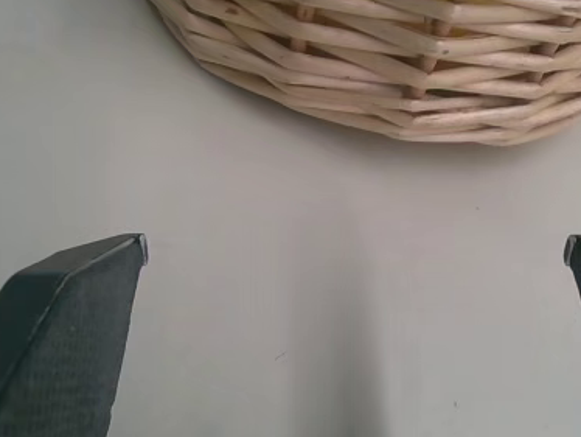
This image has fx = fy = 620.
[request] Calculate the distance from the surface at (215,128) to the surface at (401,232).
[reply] Close to 2.5 inches.
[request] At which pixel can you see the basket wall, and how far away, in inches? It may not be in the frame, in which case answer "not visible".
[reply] (451,14), 5.8 inches
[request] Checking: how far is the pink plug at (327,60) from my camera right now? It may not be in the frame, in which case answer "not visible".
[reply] not visible
